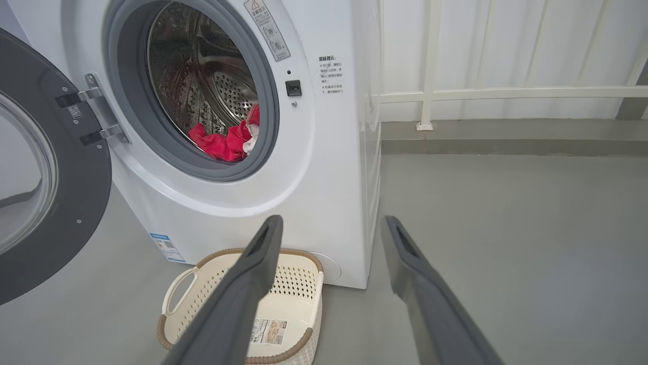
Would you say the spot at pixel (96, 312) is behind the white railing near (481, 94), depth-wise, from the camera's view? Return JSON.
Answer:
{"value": false}
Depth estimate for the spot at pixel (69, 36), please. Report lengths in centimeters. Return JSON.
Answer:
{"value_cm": 38.7}
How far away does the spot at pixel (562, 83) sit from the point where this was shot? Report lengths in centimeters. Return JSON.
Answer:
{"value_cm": 91.7}
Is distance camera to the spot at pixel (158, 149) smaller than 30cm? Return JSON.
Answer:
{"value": false}
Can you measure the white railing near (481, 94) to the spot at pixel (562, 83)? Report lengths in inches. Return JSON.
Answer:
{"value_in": 11.8}
